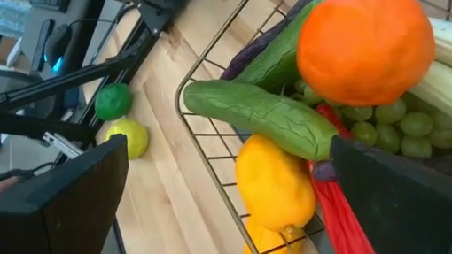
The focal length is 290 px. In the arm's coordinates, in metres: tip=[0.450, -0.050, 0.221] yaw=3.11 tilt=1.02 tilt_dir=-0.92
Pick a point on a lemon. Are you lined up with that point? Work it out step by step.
Lemon: pixel (275, 183)
Where the gripper would land if lowered straight down: (394, 180)
Gap right in the image ≈ -0.043 m
Gap up in the image ≈ -0.007 m
Image right, in the arm's axes = (cos(yaw), sin(yaw)) = (cos(3.11), sin(3.11)) = (-1.000, 0.032)
Image up, in the arm's axes = (-sin(yaw), cos(yaw)) = (-0.032, -1.000)
Move = gap right × image right + gap up × image up = -0.043 × (-1.000, 0.032) + (-0.007) × (-0.032, -1.000) = (0.043, 0.006) m
Goal = tip + move = (0.450, -0.050) + (0.043, 0.006) = (0.493, -0.044) m
Length of the move = √(0.043² + 0.006²) = 0.043 m
Lined up (within 0.02 m)? 0.043 ≥ 0.02, so no
